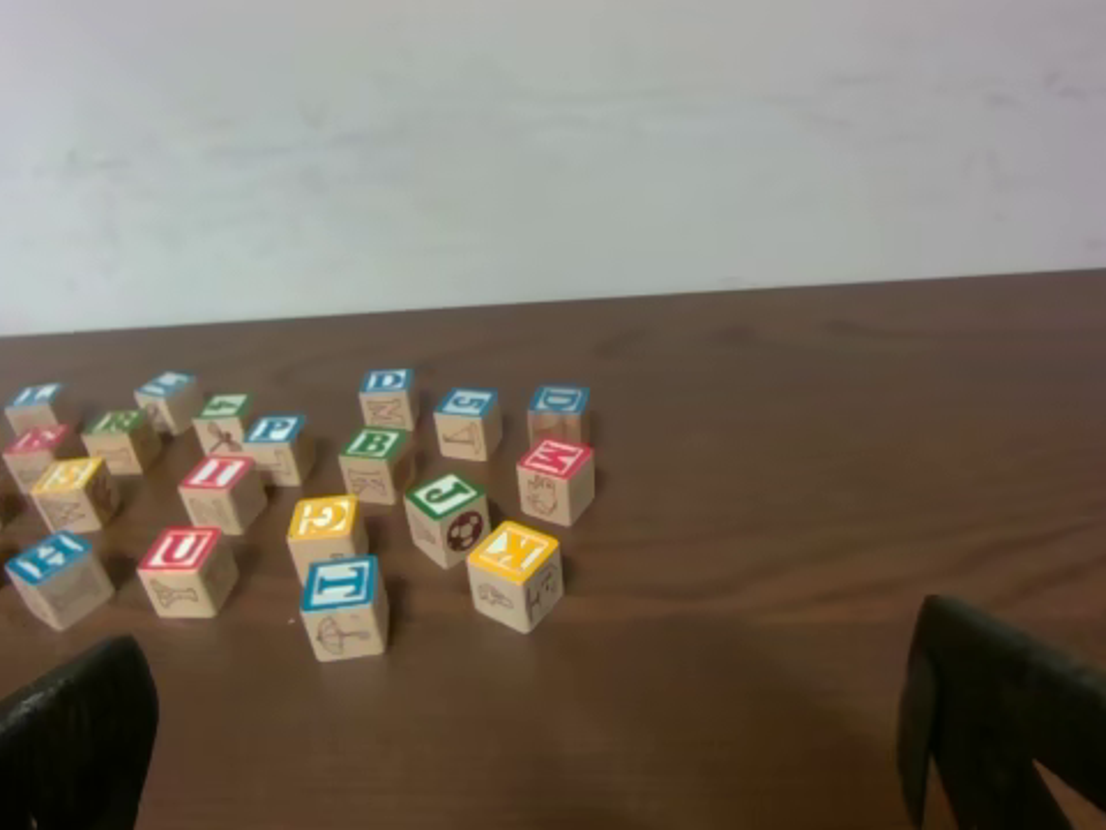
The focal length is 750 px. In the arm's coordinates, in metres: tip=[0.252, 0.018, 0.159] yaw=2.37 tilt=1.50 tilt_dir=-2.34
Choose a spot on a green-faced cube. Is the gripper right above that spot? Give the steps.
Green-faced cube: at (448, 506)
Where the gripper would land: below the image
Gap right in the image ~ -0.042 m
Gap up in the image ~ 0.221 m
Image right, in the arm's axes = (cos(yaw), sin(yaw)) = (cos(2.37), sin(2.37)) = (-0.717, 0.697)
Image up, in the arm's axes = (-sin(yaw), cos(yaw)) = (-0.697, -0.717)
Move = gap right * image right + gap up * image up = -0.042 * (-0.717, 0.697) + 0.221 * (-0.697, -0.717) = (-0.124, -0.188) m
Goal = tip + move = (0.252, 0.018) + (-0.124, -0.188) = (0.128, -0.170) m
Length of the move = sqrt((-0.124)**2 + (-0.188)**2) = 0.225 m
Lined up (within 0.02 m)? 0.225 >= 0.02, so no
